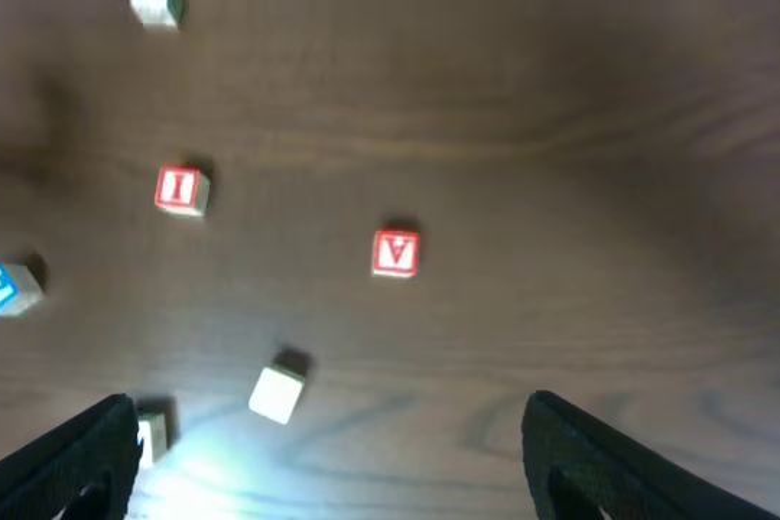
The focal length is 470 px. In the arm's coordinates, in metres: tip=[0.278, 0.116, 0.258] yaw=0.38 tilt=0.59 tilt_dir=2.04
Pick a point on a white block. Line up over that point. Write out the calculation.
White block: pixel (278, 390)
Spot straight below the gripper: (345, 357)
Gap right in the picture ≈ -0.047 m
Gap up in the picture ≈ -0.022 m
Picture right, in the arm's axes = (cos(yaw), sin(yaw)) = (cos(0.38), sin(0.38)) = (0.929, 0.371)
Picture up, in the arm's axes = (-sin(yaw), cos(yaw)) = (-0.371, 0.929)
Move = gap right × picture right + gap up × picture up = -0.047 × (0.929, 0.371) + (-0.022) × (-0.371, 0.929) = (-0.036, -0.038) m
Goal = tip + move = (0.278, 0.116) + (-0.036, -0.038) = (0.242, 0.078) m
Distance to move = √((-0.036)² + (-0.038)²) = 0.052 m
Lined up to begin with (within 0.02 m)? 0.052 ≥ 0.02, so no
